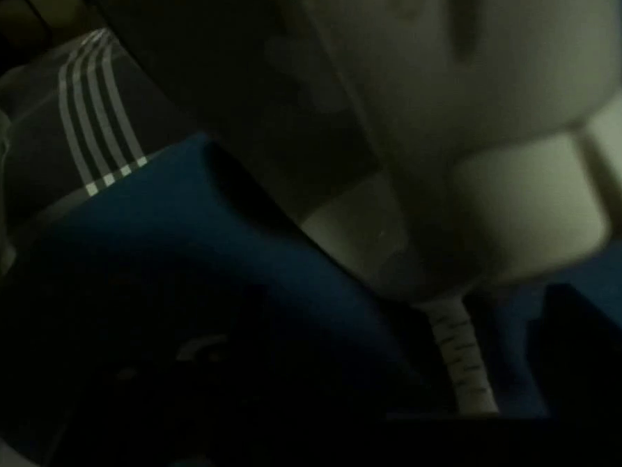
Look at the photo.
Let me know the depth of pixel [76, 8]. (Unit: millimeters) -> 1373 mm
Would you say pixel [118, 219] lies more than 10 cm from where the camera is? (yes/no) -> yes
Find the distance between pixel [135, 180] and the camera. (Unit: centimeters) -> 23.8 cm
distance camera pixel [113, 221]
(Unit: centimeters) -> 23.0 cm
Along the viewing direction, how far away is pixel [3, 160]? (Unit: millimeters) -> 313 mm
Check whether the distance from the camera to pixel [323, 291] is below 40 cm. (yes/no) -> yes
